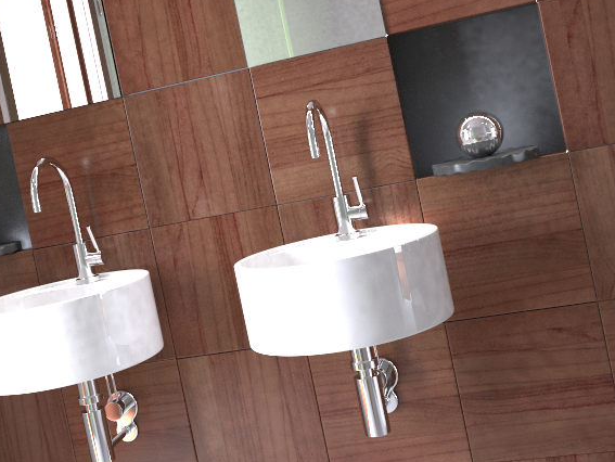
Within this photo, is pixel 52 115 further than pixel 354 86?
Yes

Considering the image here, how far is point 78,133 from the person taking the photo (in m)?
2.26

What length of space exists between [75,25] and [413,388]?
1.14 meters

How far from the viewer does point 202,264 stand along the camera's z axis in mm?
2245

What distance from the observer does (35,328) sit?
1.90m

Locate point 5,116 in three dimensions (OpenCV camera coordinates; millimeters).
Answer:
(-737, -278, 2288)

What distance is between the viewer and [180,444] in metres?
2.32

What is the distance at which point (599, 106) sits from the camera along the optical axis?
2024mm

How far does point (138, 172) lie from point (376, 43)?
63 cm

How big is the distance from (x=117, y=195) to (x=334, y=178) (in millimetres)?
538

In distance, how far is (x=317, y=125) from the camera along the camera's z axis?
2.14 meters

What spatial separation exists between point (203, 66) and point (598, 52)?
85cm

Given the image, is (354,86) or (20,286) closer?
(354,86)

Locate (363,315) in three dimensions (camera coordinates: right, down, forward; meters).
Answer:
(0.10, 0.15, 1.77)

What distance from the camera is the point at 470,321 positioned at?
2.14 m

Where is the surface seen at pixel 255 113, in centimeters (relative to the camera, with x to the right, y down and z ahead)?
(-12, -27, 217)

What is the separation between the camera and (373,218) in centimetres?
215

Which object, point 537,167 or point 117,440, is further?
point 117,440

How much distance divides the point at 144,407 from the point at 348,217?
699 mm

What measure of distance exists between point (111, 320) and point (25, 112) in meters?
0.64

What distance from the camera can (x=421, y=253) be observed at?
71.9 inches
